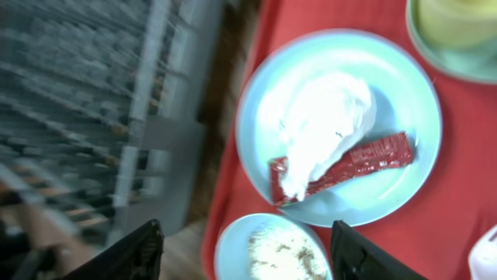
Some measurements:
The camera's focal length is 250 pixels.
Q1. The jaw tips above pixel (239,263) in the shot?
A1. Yes

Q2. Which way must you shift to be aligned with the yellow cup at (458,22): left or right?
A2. Right

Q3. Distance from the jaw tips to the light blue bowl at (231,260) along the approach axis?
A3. Approx. 13.7 cm

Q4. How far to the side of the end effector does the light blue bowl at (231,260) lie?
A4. 1.8 cm left

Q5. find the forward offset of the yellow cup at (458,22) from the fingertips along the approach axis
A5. Approx. 10.0 cm

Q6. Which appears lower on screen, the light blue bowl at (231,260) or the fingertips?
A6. The light blue bowl at (231,260)

